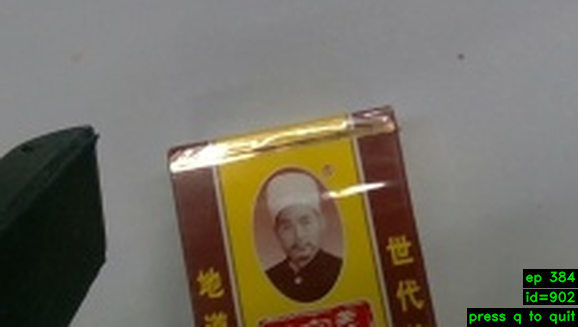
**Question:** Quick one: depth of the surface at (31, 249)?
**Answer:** 76 mm

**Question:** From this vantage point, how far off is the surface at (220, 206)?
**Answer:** 147 mm

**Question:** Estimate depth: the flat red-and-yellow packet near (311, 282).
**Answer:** 145 mm

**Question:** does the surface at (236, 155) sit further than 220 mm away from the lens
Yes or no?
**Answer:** No

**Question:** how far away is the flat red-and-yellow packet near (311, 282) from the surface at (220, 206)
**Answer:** 29 mm

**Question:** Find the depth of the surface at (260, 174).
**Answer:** 148 mm

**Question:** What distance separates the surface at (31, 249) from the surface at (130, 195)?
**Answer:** 103 mm

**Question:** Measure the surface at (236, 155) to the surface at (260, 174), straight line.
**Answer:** 8 mm

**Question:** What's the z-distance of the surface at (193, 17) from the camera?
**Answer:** 177 mm

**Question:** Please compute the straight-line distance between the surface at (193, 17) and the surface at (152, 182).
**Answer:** 51 mm

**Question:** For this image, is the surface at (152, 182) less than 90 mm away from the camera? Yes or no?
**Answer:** No

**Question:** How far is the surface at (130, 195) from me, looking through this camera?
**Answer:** 177 mm

